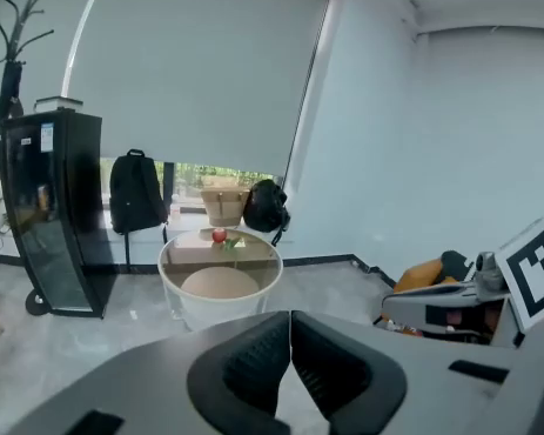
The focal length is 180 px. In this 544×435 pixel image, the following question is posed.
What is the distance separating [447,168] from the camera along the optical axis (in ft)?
3.748

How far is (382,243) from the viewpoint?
173.7cm

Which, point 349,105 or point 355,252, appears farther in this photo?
point 355,252

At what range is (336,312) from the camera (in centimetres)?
121.7

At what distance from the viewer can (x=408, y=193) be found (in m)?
1.493

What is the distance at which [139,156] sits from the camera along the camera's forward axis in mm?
1027

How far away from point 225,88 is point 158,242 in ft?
3.890

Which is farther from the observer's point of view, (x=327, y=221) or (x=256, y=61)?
(x=327, y=221)

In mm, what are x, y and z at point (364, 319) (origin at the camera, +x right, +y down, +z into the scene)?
(718, 805, 1165)

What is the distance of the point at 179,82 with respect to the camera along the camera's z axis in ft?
3.300

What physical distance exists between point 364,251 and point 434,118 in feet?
5.247

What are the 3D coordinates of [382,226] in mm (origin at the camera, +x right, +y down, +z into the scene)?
(1220, 92, 1751)

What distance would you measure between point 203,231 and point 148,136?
30.23 inches

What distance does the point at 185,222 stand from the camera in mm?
1276

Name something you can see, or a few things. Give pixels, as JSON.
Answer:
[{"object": "black cabinet", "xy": [56, 208]}]

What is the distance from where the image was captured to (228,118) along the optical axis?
1.215 metres

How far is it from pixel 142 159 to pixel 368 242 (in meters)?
2.194

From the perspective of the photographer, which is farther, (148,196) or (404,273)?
(148,196)
